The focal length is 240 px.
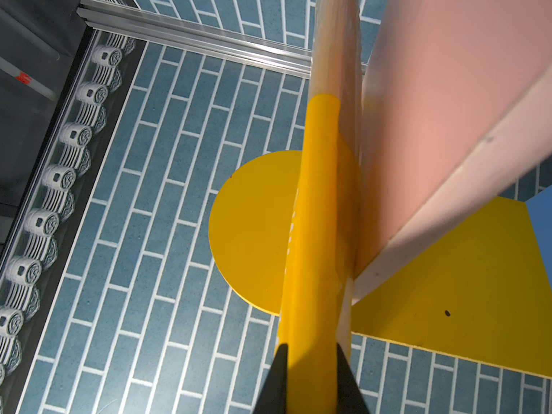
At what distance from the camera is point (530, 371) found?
20.4 centimetres

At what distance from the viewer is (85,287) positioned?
1.496ft

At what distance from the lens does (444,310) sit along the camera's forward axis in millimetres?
234

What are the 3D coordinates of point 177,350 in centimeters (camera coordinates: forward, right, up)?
(42.5, -16.0, -22.3)

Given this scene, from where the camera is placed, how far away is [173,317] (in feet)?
1.423

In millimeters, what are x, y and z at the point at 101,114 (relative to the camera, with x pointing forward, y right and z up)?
(513, -321, 161)

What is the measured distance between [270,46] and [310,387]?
1.750 ft

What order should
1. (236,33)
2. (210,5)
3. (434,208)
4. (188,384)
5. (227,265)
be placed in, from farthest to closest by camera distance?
(236,33) → (210,5) → (188,384) → (227,265) → (434,208)

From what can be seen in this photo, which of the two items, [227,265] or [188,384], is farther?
[188,384]

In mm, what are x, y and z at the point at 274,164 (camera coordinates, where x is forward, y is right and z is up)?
(320, 1, 51)

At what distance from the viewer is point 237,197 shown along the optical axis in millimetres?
296

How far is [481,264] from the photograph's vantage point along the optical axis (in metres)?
0.257

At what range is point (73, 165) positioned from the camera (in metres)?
0.497

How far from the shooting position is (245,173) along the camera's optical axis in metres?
0.313

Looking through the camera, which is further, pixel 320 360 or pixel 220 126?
pixel 220 126

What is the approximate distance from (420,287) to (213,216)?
0.780 ft

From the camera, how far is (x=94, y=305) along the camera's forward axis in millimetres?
449

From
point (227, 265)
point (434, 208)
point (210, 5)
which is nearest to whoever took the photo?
point (434, 208)

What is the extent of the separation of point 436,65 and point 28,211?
0.636 m

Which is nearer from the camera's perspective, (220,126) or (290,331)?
(290,331)

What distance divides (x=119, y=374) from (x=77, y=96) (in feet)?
1.562

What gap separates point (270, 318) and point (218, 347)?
9.5 cm

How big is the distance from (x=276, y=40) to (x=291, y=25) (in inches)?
1.91
